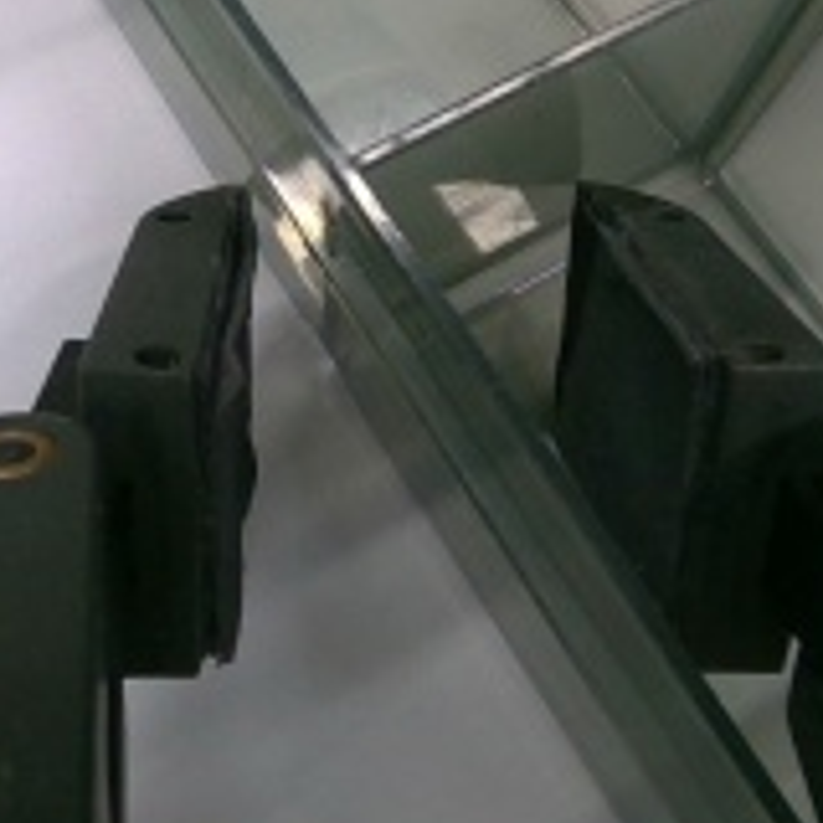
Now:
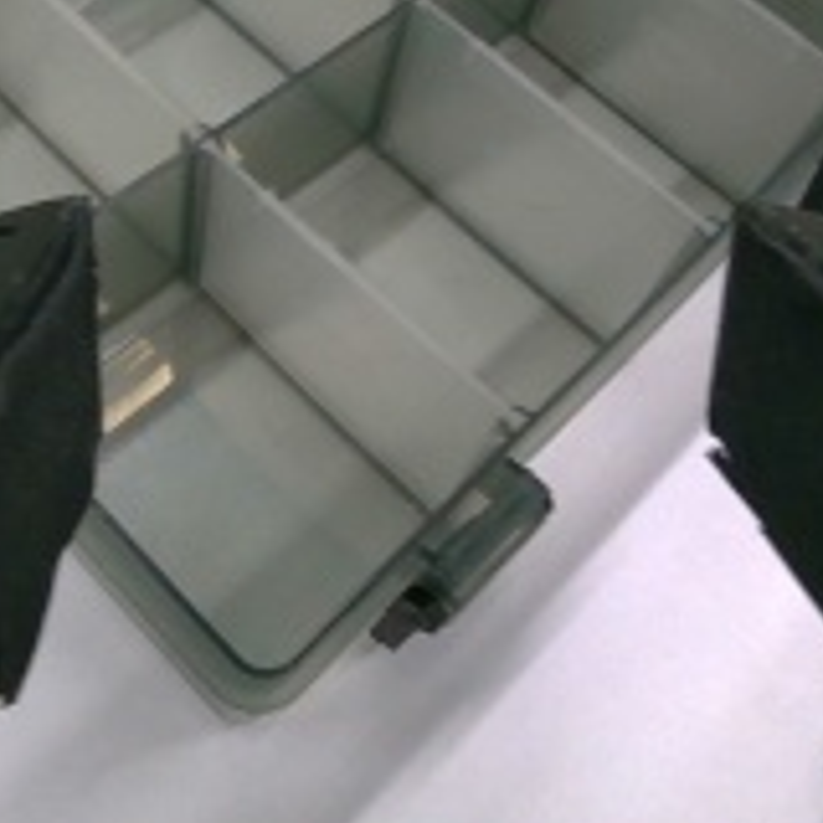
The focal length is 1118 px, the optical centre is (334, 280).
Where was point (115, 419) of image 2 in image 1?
hidden
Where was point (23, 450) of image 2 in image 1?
on the gripper
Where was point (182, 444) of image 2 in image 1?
hidden
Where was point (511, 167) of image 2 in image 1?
out of view
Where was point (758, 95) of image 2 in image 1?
out of view
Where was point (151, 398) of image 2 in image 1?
hidden
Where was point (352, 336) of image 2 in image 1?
out of view
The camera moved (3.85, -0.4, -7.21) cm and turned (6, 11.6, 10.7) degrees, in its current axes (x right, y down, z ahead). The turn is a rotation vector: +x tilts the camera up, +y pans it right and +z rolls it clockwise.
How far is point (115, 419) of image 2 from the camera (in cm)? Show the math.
Match in image 1: hidden, so can't triangulate
Estimated depth ≈ 18.5 cm
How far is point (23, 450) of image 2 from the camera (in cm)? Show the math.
Match in image 1: it moves with the camera, so can't triangulate
Estimated depth ≈ 7.6 cm
